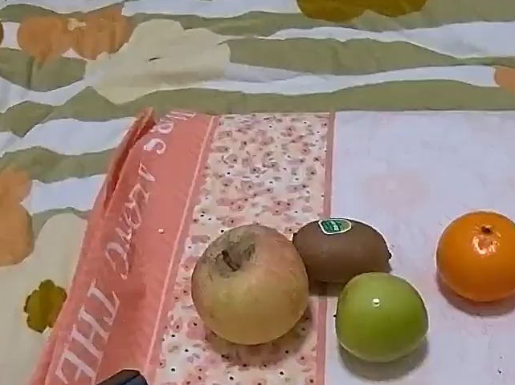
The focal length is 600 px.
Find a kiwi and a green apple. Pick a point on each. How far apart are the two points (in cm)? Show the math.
Kiwi: pixel (341, 249), depth ≈ 38.4 cm
Green apple: pixel (382, 318), depth ≈ 33.8 cm
Offset across the image ≈ 4.4 cm
Depth offset = 38.4 − 33.8 = 4.6 cm
Total distance = √(offset across the image² + depth offset²) = √(4.4² + 4.6²) = 6.4 cm
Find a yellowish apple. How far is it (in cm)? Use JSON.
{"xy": [251, 285], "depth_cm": 33.8}
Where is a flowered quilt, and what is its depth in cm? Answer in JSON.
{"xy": [273, 19], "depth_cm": 102.6}
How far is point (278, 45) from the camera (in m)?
0.949
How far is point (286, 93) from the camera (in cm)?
89.8
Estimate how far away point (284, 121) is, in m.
0.539
